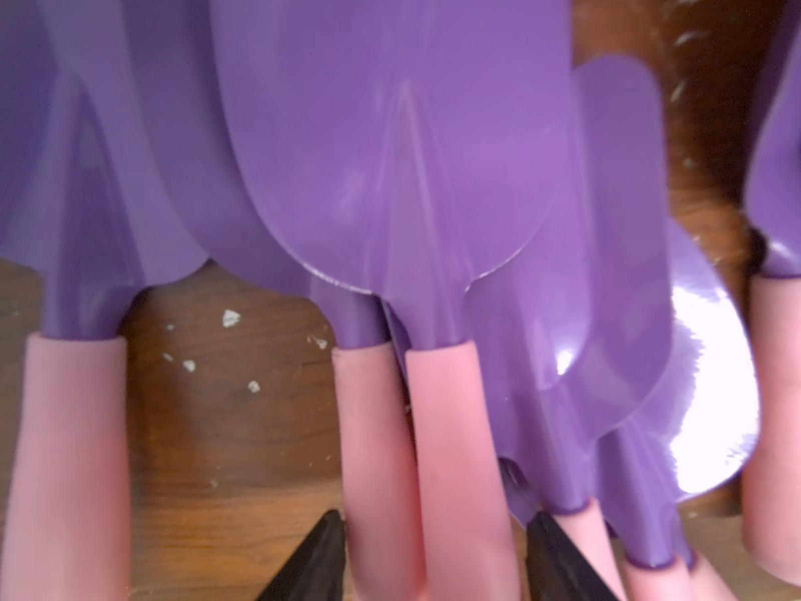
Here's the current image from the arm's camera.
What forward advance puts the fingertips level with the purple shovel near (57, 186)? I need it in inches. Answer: 0.8 in.
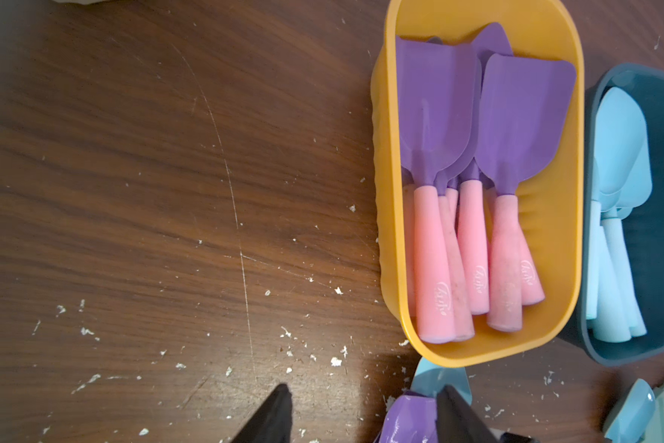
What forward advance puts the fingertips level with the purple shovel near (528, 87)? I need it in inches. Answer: 6.9 in.
